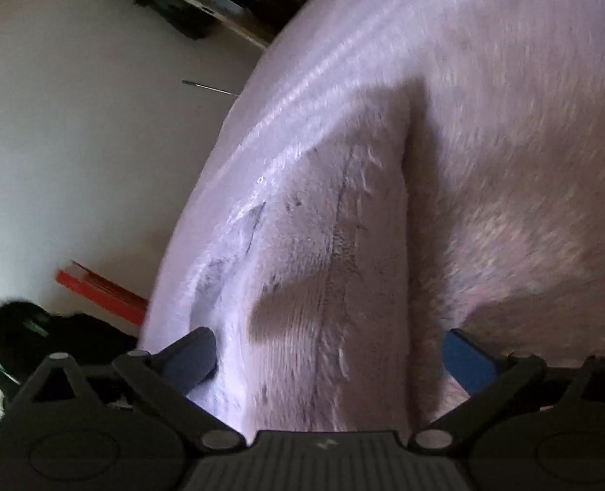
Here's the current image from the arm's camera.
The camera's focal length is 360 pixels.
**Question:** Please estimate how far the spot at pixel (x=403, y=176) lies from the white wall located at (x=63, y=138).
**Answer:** About 7.2 feet.

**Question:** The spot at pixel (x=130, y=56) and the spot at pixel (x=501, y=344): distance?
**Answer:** About 9.2 feet.

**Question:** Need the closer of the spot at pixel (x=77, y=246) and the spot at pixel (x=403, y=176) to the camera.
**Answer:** The spot at pixel (x=403, y=176).

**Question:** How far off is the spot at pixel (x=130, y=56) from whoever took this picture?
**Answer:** About 7.1 feet.

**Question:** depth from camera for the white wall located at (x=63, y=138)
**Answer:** About 5.7 feet.

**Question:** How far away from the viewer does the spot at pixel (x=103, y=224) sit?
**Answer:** About 5.8 feet.

